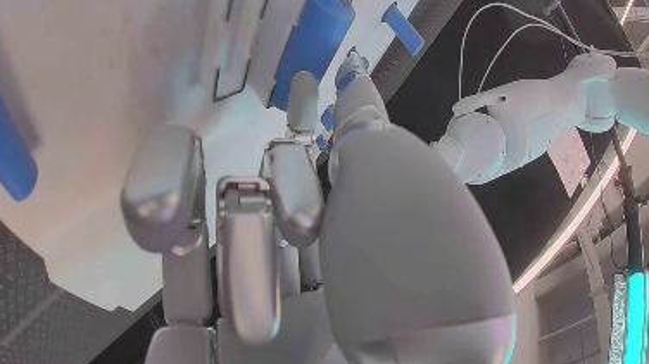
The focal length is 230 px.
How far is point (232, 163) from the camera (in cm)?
18.7
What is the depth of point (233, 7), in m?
0.074
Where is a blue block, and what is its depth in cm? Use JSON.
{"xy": [311, 40], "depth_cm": 10.9}
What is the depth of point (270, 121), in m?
0.193
